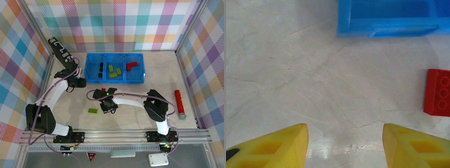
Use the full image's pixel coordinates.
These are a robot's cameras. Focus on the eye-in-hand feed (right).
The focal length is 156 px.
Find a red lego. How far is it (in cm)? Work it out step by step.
Pixel: (441, 92)
Endpoints: (437, 115), (443, 69)
Size in the image = sqrt((443 - 437)**2 + (115 - 69)**2) = 46 px
Actual size ~ 6.3 cm
Depth = focal length * actual size / size in the image = 156 * 6.3 / 46 = 21.4 cm
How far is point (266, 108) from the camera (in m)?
0.211
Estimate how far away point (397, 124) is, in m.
0.229
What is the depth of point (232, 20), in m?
0.203
